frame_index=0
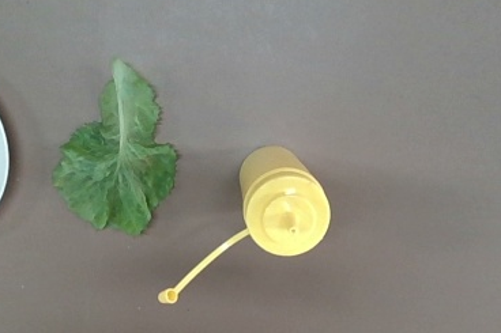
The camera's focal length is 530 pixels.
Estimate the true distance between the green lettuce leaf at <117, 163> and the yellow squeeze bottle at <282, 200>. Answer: Approximately 21 cm
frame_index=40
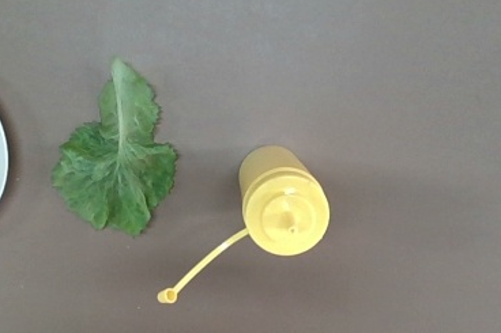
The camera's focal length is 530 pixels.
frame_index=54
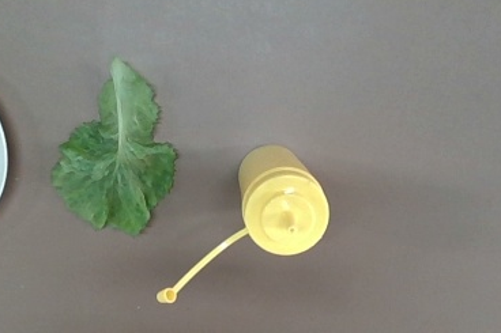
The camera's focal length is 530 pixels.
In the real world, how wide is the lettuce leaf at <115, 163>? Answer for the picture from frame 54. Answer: Approximately 11 cm
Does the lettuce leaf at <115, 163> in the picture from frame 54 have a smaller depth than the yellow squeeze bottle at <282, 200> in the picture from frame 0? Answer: No
